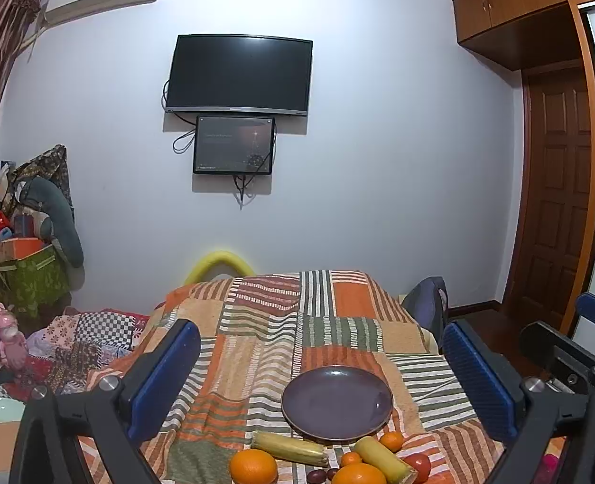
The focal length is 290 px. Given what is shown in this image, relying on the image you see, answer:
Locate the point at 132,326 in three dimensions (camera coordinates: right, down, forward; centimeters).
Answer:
(-55.8, 27.9, 83.7)

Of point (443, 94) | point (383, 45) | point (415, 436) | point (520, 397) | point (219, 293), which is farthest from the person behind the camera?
point (443, 94)

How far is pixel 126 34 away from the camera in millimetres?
1126

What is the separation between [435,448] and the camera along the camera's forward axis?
32.2cm

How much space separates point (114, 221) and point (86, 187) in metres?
0.27

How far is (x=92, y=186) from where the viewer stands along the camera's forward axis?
129.5 cm

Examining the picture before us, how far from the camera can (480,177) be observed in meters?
1.73

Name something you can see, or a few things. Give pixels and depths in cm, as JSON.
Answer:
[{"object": "striped patchwork blanket", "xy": [245, 359], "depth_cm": 57.6}]

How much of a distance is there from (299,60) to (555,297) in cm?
222.9

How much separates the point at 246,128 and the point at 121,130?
70.0cm

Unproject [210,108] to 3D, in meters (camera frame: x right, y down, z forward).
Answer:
(-0.435, -0.643, 1.274)

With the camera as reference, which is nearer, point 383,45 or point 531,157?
point 383,45

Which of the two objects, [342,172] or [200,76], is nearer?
[200,76]

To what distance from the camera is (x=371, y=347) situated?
65.5 centimetres

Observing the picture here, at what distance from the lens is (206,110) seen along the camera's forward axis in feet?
4.20

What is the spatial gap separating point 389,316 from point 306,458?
1.737 ft

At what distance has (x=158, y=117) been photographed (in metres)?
1.30

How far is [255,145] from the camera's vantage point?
1.36 meters
